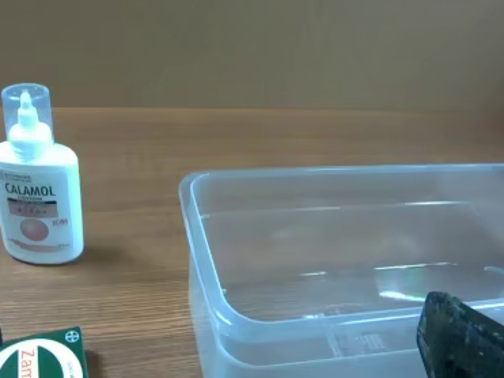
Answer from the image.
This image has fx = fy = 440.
Operator: If the arm reached for the image centre instead of the container at x=328, y=245, which way would it need to shift to reach the container at x=328, y=245, left or right?
Robot: Right
Operator: If this photo were mirrored horizontally, on which side of the small Calamol bottle at x=33, y=163 would the gripper appear, left or right?
Robot: Left
Operator: If the photo were rotated a quarter turn counterclockwise, would the small Calamol bottle at x=33, y=163 end up nearer the top or bottom?
Robot: Bottom
Operator: Which half of the photo would a careless crop have to discard to lose the part of the green Zam-Buk box at x=38, y=367, right or left?
Robot: Left
